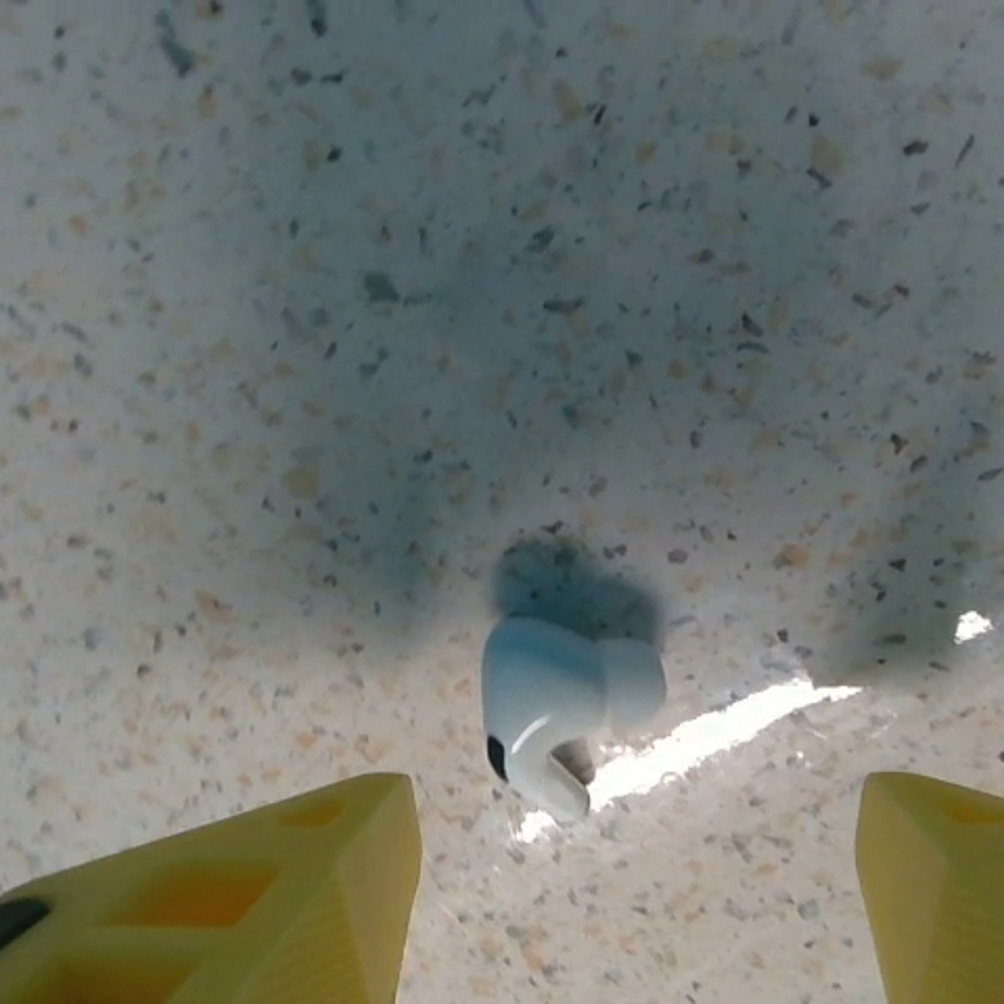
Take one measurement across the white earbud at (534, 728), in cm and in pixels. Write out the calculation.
Real size ≈ 1.9 cm
Endpoints: (503, 775), (594, 643)
Apparent size = √((594 - 503)² + (775 - 643)²) = 160 px
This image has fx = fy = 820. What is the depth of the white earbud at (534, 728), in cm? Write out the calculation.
Distance = focal length × real size / apparent size = 820 × 1.9 / 160 = 9.7 cm
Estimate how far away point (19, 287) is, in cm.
9.7
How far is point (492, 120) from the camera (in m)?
0.086
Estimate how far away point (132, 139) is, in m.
0.090
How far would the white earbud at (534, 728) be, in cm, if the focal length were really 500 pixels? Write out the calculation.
Distance = focal length × real size / apparent size = 500 × 1.9 / 160 = 5.9 cm
